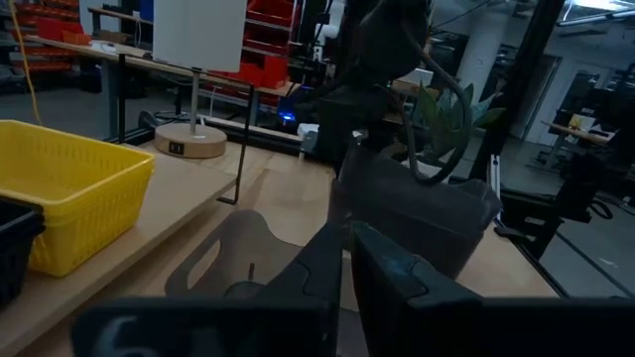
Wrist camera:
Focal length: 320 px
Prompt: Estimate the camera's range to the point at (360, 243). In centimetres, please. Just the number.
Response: 8.8

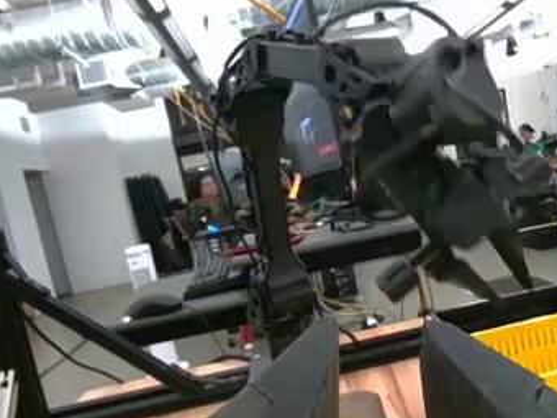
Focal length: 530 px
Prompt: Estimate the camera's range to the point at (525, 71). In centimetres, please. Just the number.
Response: 476.0

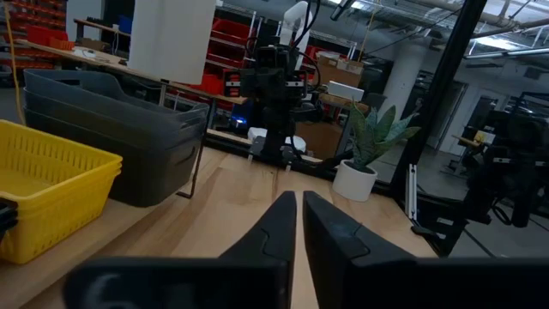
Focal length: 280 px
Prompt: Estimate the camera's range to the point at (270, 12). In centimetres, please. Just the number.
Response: 406.8

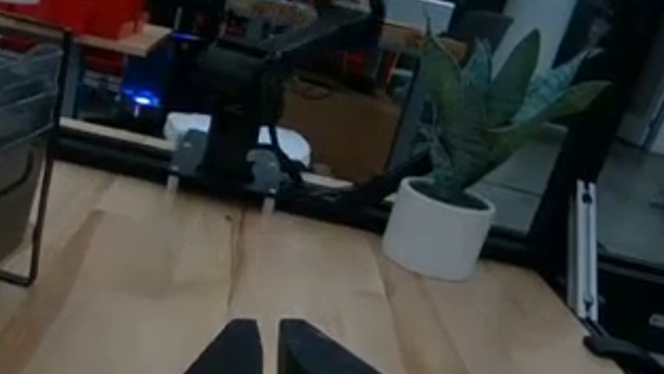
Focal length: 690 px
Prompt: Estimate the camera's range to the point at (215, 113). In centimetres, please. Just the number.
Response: 74.2

